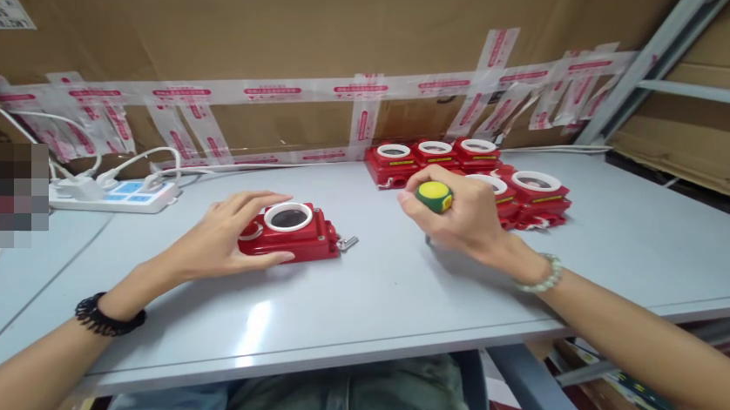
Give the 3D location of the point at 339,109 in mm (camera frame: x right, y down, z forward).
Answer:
(-41, -206, 426)

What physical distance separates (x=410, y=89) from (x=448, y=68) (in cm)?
6.4

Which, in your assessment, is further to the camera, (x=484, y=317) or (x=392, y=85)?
(x=392, y=85)

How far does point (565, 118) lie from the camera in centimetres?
55.9

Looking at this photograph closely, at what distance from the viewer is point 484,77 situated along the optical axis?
431mm

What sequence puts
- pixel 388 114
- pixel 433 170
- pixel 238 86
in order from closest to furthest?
pixel 433 170
pixel 238 86
pixel 388 114

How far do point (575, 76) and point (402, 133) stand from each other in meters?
0.309

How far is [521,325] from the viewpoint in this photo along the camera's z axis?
29.2 centimetres

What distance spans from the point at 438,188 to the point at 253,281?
9.21 inches

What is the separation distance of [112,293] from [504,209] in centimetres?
43.6

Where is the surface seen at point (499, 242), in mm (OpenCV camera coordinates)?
(116, 42, 265)

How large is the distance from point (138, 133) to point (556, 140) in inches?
32.68

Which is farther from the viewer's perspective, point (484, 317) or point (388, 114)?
point (388, 114)

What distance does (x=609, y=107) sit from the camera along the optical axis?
559 millimetres

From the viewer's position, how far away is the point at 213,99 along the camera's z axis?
14.53 inches

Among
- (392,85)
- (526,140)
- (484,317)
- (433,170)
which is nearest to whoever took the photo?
(433,170)

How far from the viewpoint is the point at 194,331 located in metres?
0.256

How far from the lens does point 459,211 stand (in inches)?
9.51

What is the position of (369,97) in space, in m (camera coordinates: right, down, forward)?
(0.008, -0.221, 0.413)

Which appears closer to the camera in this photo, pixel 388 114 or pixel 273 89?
pixel 273 89

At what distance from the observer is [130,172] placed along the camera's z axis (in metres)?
0.523

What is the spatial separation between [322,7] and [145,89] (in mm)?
289

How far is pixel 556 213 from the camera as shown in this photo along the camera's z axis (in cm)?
40.2
